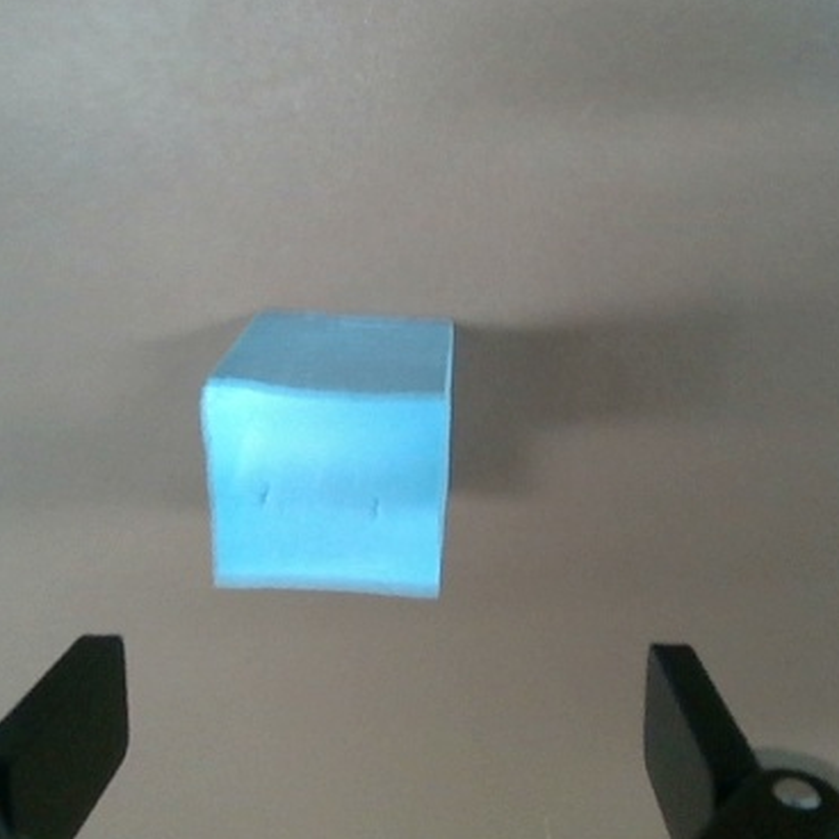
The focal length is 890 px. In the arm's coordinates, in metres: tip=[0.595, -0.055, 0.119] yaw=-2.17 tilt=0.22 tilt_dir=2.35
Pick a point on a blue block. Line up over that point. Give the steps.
Blue block: pixel (329, 457)
Going straight down, the gripper lands at: (412, 531)
Offset right in the image ≈ -0.019 m
Offset up in the image ≈ 0.021 m
Image right, in the arm's axes = (cos(yaw), sin(yaw)) = (cos(-2.17), sin(-2.17)) = (-0.564, -0.826)
Image up, in the arm's axes = (-sin(yaw), cos(yaw)) = (0.826, -0.564)
Move = offset right × image right + offset up × image up = -0.019 × (-0.564, -0.826) + 0.021 × (0.826, -0.564) = (0.028, 0.004) m
Target = tip + move = (0.595, -0.055) + (0.028, 0.004) = (0.623, -0.051) m
Distance to move = √(0.028² + 0.004²) = 0.028 m
Already lined up (within 0.02 m)? 0.028 ≥ 0.02, so no
